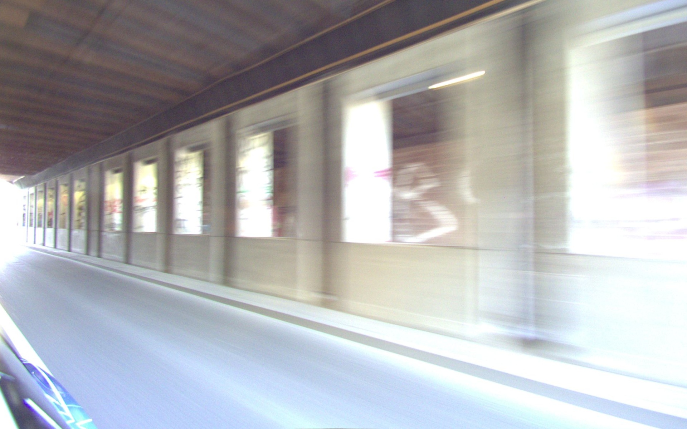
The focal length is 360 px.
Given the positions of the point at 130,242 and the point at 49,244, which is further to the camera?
the point at 49,244

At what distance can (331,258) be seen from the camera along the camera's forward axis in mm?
5975

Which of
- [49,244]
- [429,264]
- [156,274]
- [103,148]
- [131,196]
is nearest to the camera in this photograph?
[429,264]

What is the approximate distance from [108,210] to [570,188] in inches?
603

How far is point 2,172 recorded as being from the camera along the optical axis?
71.9 feet

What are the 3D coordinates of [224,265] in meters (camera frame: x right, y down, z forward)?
(-2.69, 1.19, 8.41)

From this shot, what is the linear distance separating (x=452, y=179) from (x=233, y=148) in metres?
6.68

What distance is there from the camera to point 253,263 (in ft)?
23.8

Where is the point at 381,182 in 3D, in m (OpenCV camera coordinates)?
(0.73, -0.51, 6.03)

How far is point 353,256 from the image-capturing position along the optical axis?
550 cm

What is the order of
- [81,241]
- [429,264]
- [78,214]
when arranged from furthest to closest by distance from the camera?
[78,214]
[81,241]
[429,264]

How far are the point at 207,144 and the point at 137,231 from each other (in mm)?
4869

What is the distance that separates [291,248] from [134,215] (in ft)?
26.2

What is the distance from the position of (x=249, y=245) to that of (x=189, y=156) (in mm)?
4115

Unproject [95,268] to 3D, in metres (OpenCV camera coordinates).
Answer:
(-8.40, 1.85, 12.36)

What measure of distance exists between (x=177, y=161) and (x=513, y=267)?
873cm

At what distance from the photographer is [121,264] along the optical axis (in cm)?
1242

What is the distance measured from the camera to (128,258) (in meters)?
12.3

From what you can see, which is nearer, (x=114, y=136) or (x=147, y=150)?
(x=147, y=150)

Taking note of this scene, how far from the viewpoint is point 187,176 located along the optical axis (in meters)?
9.87

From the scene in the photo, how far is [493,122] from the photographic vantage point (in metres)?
4.14

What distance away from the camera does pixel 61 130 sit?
1297 centimetres

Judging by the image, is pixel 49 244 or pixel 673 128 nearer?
pixel 673 128
